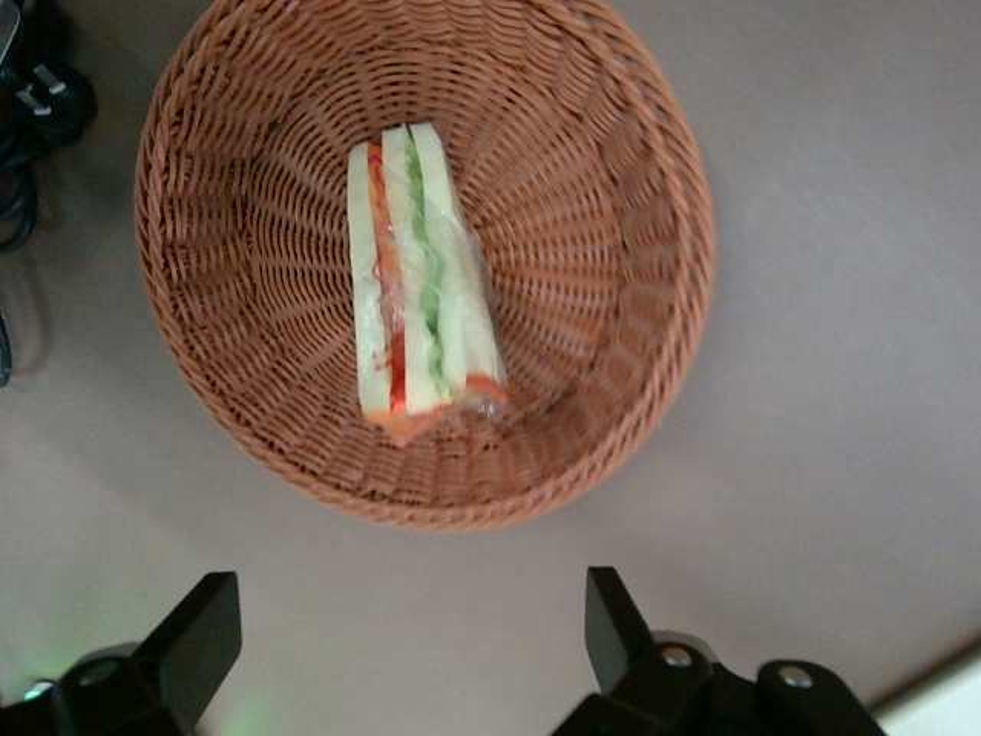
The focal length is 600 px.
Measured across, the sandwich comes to 6 cm.
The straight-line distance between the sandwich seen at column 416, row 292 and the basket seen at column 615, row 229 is 12 cm.
